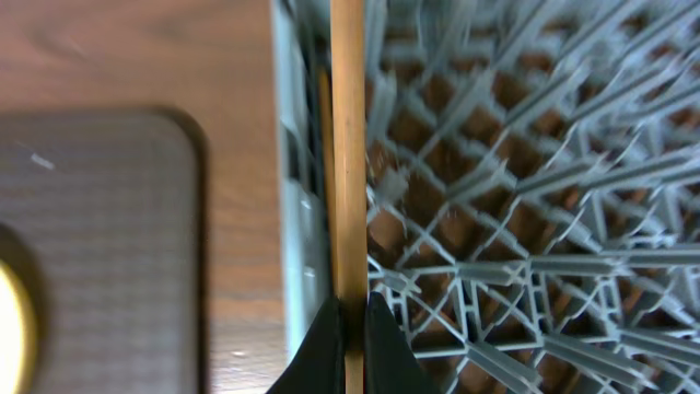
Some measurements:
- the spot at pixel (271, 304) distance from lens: 261 mm
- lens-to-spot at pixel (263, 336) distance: 257 mm
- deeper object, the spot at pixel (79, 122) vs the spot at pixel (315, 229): the spot at pixel (79, 122)
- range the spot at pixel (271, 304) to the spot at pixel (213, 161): 120 mm
